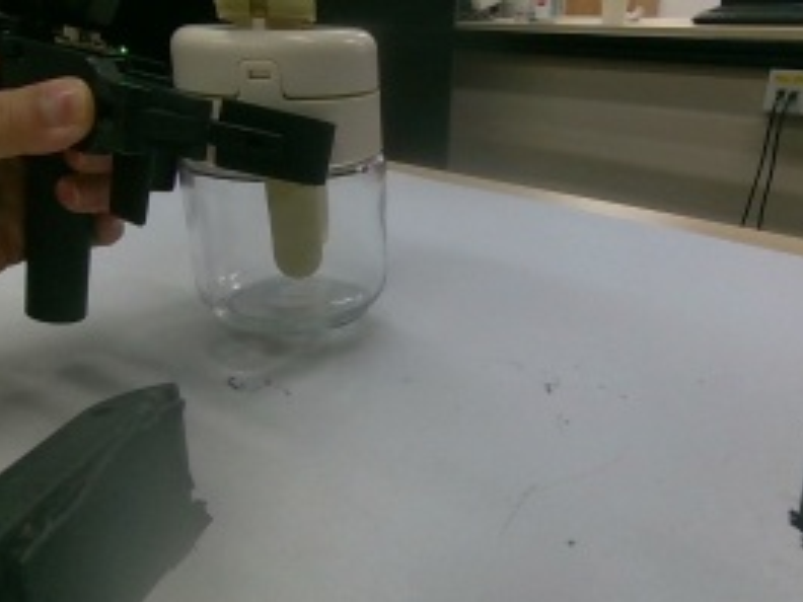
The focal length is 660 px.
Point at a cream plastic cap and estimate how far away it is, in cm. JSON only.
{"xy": [260, 68], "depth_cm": 22.8}
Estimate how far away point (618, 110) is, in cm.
146.7
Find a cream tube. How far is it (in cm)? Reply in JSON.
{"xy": [296, 229], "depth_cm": 25.9}
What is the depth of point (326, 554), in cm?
19.6
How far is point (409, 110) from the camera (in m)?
1.341
